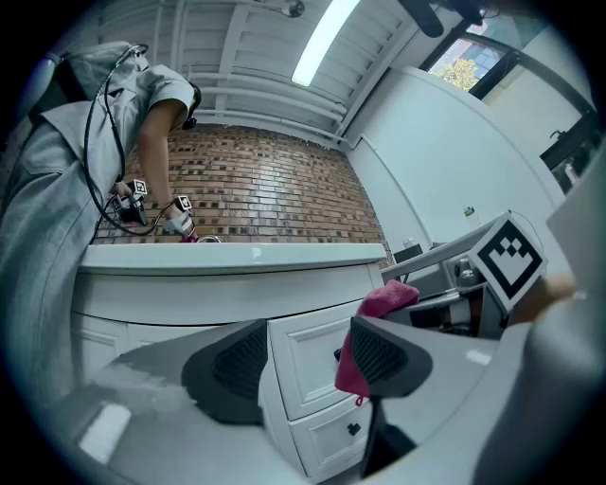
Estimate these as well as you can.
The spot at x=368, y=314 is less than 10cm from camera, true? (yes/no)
No.
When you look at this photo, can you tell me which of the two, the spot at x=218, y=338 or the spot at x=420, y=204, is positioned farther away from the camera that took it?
spot at x=420, y=204
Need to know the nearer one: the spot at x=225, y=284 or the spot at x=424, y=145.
spot at x=225, y=284
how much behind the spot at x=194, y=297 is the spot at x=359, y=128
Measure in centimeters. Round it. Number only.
121
